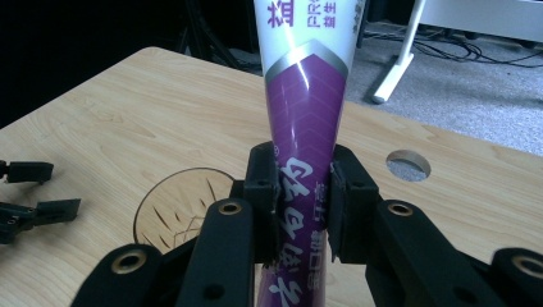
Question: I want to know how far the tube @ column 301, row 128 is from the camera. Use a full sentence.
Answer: The tube @ column 301, row 128 lies at roughly 3.3 inches from the camera.

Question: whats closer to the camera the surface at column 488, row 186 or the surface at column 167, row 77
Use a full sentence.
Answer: Of the surface at column 488, row 186 and the surface at column 167, row 77, nearest the camera position is the surface at column 488, row 186.

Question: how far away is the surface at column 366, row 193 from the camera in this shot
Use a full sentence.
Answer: Looking through the camera, the surface at column 366, row 193 is about 2.9 inches away.

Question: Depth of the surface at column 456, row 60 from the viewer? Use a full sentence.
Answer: The surface at column 456, row 60 has a depth from the camera of 61.2 inches.

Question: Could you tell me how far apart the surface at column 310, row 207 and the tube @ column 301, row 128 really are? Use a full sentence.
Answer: The distance of the surface at column 310, row 207 from the tube @ column 301, row 128 is about 1.0 inches.

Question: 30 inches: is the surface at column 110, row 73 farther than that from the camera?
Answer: No.

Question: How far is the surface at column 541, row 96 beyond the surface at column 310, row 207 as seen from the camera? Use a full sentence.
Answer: The additional distance from the camera to the surface at column 541, row 96, beyond the surface at column 310, row 207, is 47.7 inches.

